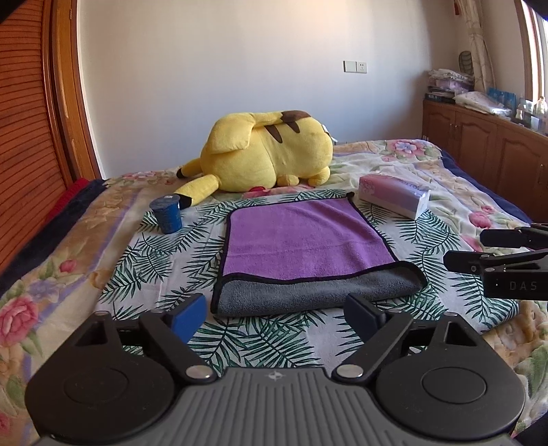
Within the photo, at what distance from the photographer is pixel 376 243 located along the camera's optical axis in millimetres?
422

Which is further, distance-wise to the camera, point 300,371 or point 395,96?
point 395,96

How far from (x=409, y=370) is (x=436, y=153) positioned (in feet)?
3.700

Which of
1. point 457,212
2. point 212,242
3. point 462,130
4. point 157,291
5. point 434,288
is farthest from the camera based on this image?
point 462,130

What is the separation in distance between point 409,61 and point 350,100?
60.3 centimetres

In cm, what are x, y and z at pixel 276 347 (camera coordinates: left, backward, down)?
(0.0, -27.3, 12.5)

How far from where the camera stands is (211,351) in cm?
27.2

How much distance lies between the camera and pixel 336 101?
1.531m

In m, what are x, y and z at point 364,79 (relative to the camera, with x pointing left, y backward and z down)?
(-0.606, -1.443, -1.094)

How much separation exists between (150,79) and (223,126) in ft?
4.050

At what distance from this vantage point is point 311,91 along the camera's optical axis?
1.485 metres

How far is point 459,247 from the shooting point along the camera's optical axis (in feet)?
1.310

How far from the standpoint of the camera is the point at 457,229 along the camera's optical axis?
0.485 meters

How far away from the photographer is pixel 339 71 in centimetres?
141.3

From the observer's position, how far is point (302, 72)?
1.410m

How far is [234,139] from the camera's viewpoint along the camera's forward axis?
2.023 ft

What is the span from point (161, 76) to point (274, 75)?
29.61 inches

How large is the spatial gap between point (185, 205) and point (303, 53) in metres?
1.394

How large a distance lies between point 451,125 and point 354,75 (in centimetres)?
74.6

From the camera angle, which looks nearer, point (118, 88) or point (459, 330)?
point (459, 330)

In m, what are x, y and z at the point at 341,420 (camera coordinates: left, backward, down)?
(-0.014, -0.043, 0.039)

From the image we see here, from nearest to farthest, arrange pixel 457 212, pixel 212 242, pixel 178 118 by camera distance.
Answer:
pixel 212 242 < pixel 457 212 < pixel 178 118

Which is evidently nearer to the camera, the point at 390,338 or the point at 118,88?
the point at 390,338
